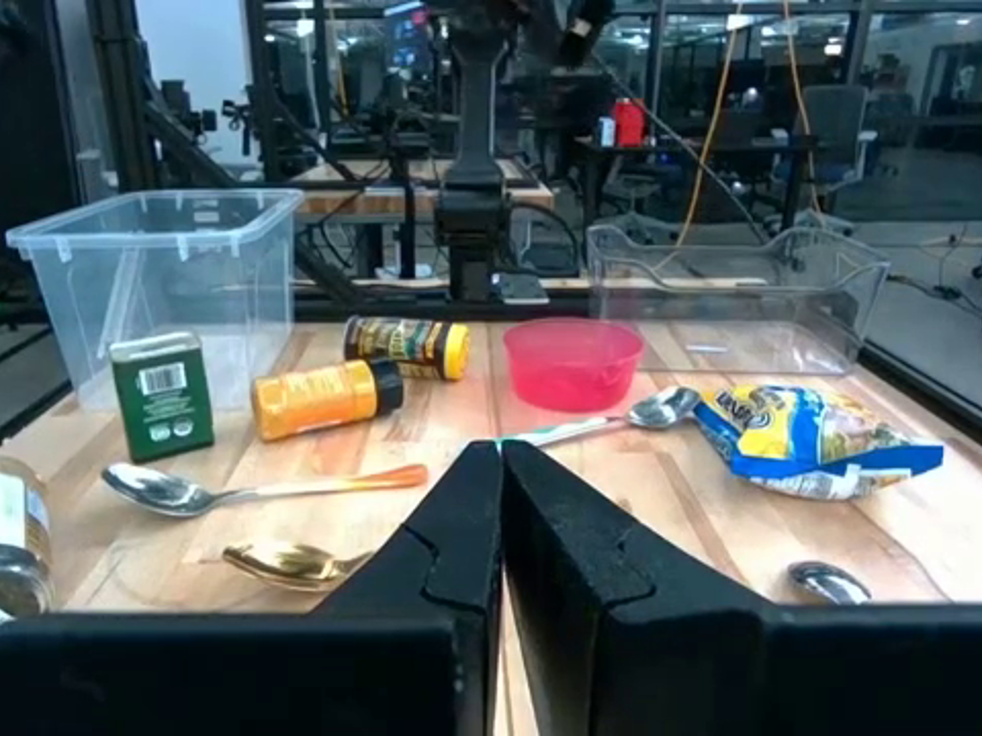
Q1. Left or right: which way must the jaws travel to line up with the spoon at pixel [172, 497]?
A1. left

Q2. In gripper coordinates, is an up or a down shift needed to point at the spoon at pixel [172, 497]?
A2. down

